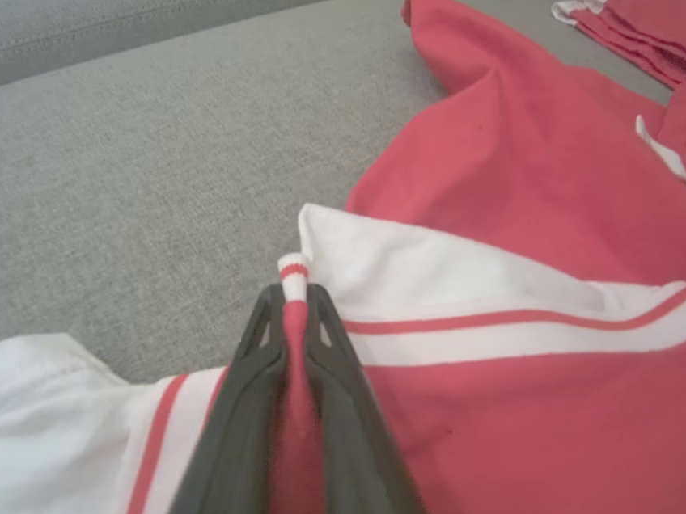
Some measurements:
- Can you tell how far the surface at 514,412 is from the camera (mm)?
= 98
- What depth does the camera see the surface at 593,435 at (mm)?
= 95
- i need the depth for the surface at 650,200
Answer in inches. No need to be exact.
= 6
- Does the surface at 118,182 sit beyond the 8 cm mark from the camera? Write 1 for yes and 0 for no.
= 1
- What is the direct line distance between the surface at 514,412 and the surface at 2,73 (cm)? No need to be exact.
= 44
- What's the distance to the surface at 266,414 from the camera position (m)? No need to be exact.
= 0.07
